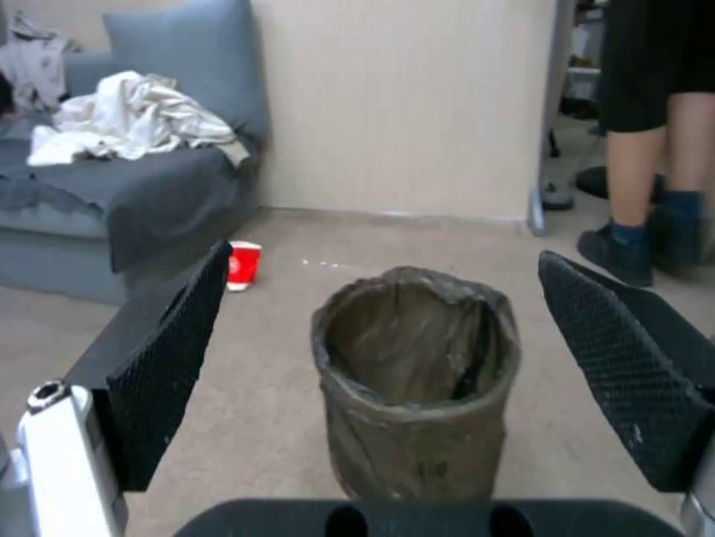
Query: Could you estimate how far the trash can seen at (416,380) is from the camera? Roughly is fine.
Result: 58 cm
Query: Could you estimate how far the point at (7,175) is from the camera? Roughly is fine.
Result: 105 cm
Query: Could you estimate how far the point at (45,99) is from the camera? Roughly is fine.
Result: 160 cm
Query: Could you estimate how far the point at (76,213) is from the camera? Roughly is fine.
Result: 97 cm
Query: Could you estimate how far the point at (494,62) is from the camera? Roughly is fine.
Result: 132 cm
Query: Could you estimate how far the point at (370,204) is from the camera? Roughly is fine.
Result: 159 cm
